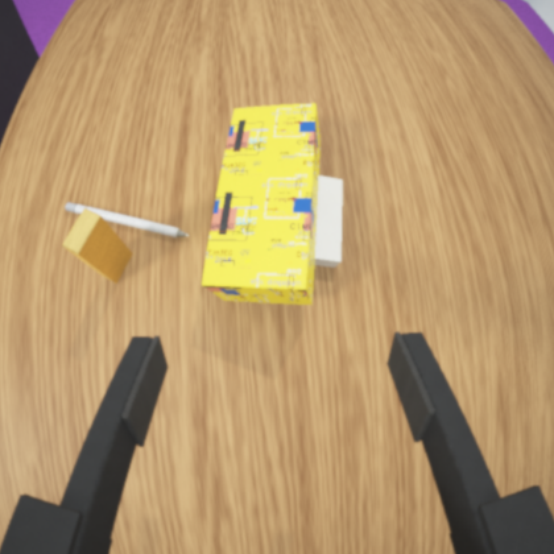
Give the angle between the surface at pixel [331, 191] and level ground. 0°
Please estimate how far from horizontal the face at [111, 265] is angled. 90°
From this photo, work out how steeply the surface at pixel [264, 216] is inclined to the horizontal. 17°
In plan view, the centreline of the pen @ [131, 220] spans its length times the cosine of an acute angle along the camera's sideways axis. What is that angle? 13°
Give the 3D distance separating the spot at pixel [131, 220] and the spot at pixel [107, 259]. 55 mm
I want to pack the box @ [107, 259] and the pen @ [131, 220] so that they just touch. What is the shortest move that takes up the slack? 20 mm
